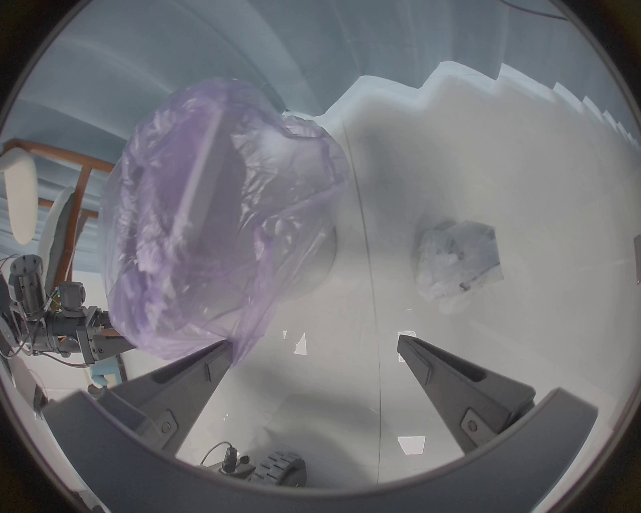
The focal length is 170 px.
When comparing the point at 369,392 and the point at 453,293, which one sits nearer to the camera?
the point at 453,293

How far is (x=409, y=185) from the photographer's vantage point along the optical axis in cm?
23.4

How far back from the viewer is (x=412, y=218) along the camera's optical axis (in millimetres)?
227

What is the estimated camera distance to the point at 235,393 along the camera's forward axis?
34.6 cm

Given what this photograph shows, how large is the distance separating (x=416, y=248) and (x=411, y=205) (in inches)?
2.53

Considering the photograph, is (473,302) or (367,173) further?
(367,173)

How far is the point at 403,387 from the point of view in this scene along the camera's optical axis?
198 mm

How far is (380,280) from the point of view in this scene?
23.6cm

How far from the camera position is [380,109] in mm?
263

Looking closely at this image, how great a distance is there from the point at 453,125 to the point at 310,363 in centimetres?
47.9

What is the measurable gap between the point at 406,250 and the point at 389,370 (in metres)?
0.175

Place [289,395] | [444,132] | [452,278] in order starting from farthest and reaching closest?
[289,395]
[444,132]
[452,278]

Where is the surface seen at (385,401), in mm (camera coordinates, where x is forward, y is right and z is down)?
(204, 101, 219)

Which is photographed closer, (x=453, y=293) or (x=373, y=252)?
(x=453, y=293)

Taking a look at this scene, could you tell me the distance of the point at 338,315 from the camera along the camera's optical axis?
0.256m

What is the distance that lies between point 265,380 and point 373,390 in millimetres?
224

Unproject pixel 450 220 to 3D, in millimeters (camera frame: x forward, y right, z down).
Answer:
(201, 182, -51)

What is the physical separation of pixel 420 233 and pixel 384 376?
0.213 meters

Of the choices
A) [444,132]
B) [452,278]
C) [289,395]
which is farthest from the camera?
[289,395]

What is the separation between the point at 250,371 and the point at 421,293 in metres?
0.379

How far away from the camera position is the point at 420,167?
22.7cm

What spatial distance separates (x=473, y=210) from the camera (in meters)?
0.185

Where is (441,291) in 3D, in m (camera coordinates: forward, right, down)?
(0.174, 0.143, 0.040)
